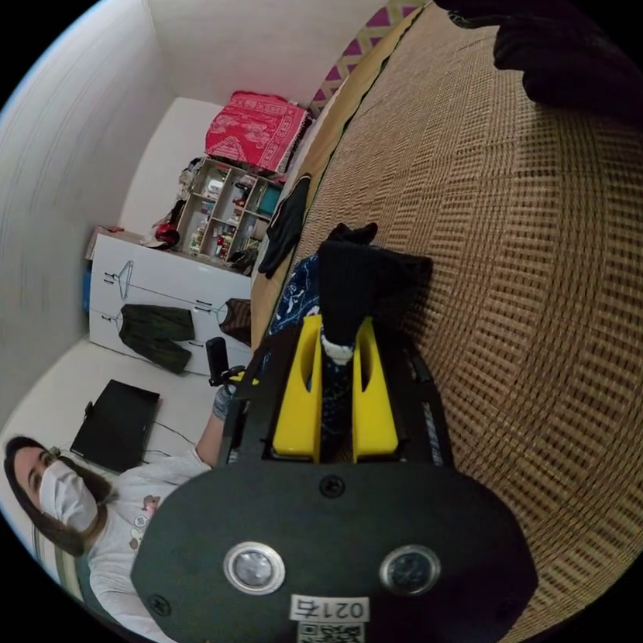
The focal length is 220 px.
Query: How far from the shelf at (224, 221) is the surface at (175, 160)? Measure in centimeters. A rough figure will do. Spell it out.
Result: One hundred twenty-four centimetres
Query: What's the distance to the white wardrobe at (159, 300) from the camera position? Measure in centimeters. A rough figure will do. Spell it out.
Result: Two hundred five centimetres
